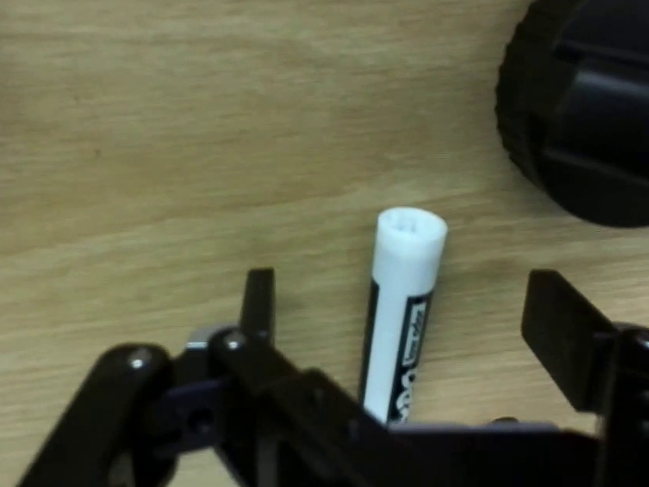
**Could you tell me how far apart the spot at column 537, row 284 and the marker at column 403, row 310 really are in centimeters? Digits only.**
3.7

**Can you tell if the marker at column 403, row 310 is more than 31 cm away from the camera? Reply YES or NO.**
NO

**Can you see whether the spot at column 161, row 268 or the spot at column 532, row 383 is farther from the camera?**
spot at column 532, row 383

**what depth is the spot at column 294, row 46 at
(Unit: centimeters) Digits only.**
13.6

